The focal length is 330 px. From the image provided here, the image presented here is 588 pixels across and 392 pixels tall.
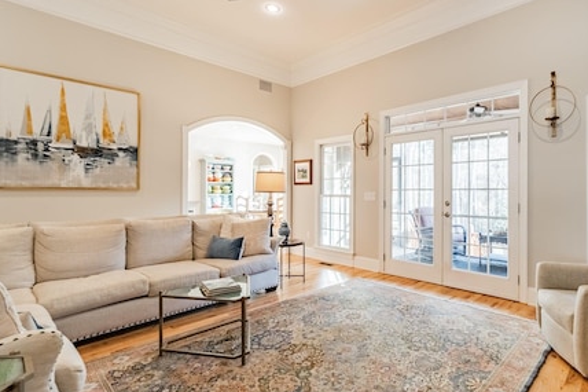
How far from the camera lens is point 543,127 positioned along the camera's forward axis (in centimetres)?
293

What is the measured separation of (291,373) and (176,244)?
2.19 metres

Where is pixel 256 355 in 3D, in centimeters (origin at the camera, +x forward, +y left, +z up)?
(245, 23, -115)

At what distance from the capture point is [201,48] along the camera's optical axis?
503 cm

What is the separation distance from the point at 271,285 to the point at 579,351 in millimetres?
3009

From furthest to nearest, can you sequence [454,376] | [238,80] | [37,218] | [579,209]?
[238,80] > [37,218] > [579,209] > [454,376]

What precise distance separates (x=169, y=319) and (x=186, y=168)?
231 centimetres

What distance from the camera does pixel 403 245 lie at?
437 centimetres

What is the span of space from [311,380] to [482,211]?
8.89ft

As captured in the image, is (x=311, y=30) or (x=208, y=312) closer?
(x=208, y=312)

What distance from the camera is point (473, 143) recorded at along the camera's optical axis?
3565 millimetres

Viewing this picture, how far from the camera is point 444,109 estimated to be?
387 centimetres

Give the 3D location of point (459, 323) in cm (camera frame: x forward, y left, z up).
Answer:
(269, -150, -114)

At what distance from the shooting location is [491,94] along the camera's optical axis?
335cm

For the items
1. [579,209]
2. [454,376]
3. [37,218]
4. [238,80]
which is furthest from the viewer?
[238,80]

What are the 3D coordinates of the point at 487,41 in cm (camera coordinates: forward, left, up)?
(337, -223, 177)

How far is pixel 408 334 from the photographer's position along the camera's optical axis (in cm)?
257

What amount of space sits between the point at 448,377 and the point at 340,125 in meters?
4.00

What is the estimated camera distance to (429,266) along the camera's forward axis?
13.2 feet

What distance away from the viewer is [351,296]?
357 cm

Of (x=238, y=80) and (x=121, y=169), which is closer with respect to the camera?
(x=121, y=169)

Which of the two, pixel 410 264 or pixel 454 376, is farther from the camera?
pixel 410 264

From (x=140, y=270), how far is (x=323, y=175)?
10.4 feet
